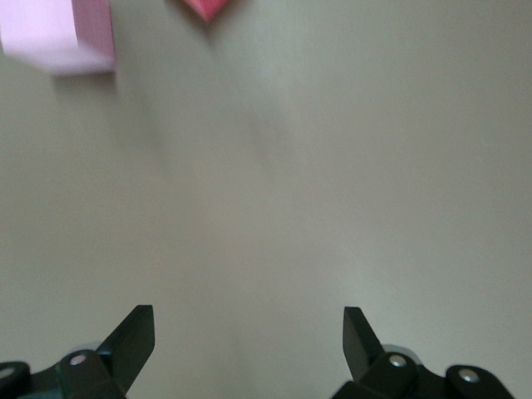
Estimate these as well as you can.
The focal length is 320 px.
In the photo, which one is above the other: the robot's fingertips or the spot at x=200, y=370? The robot's fingertips
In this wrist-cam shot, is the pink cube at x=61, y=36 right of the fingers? Nope
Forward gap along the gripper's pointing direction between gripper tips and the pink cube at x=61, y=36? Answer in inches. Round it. About 4 in
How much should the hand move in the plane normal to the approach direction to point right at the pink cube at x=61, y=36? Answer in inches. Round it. Left by 6 in, up by 7 in
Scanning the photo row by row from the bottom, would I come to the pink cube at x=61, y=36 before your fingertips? Nope
